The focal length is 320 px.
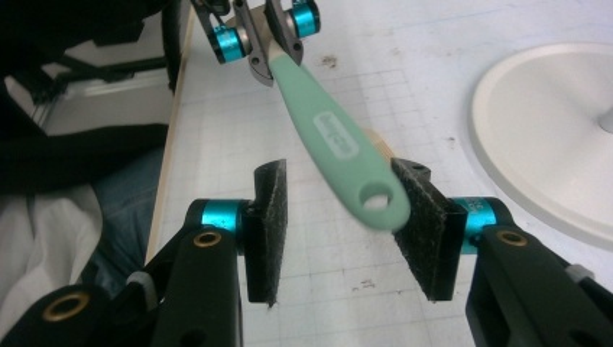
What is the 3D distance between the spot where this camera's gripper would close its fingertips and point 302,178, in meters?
0.159

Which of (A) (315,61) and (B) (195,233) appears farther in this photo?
(A) (315,61)

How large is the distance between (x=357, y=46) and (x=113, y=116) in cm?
128.5

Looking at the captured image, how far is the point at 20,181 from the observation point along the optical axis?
294mm

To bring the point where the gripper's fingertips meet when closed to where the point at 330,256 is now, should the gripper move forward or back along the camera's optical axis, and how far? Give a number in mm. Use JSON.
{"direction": "forward", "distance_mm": 119}

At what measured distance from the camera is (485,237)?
0.223ft

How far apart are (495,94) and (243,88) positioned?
0.810 feet

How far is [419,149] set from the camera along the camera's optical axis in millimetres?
272

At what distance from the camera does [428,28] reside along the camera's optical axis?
1.178 feet

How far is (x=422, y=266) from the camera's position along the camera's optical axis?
0.082 m

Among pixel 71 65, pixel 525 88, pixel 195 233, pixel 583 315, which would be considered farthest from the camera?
pixel 71 65

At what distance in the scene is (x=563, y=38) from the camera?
1.063 ft

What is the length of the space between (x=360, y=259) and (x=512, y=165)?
13.9 centimetres

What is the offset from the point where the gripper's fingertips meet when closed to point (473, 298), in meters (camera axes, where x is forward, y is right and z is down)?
(-0.038, 0.031, 0.023)

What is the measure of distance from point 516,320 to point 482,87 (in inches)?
11.18

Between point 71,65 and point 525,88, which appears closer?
point 525,88

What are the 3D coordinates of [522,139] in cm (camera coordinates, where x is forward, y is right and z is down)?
(25.3, 17.5, -2.7)

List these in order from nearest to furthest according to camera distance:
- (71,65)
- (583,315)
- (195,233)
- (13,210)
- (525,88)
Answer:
(583,315)
(195,233)
(525,88)
(13,210)
(71,65)

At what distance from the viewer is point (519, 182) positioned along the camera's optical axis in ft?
0.766

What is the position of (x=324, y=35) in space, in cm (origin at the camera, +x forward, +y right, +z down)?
(37.5, 2.1, -16.4)

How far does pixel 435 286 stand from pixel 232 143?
9.99 inches

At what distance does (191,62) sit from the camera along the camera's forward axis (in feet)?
1.249

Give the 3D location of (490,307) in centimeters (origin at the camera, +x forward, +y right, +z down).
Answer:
(6.8, 4.0, 2.9)

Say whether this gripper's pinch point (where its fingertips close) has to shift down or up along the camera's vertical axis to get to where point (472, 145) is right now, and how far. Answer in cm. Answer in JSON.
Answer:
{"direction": "up", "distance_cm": 3.0}

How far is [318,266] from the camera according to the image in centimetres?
22.9

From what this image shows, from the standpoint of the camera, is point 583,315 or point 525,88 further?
point 525,88
